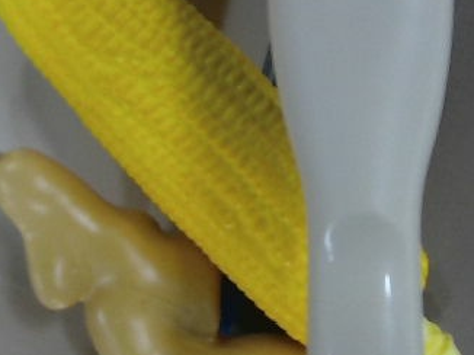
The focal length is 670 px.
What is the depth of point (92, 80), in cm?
18.6
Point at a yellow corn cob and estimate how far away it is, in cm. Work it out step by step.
Pixel: (179, 106)
Edge pixels: (93, 131), (209, 24)
Size in the image = sqrt((209 - 93)**2 + (131 - 24)**2) = 158 px
Actual size ~ 4.6 cm
Depth = focal length * actual size / size in the image = 670 * 4.6 / 158 = 19.5 cm
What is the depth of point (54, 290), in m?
0.208
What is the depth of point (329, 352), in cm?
12.6
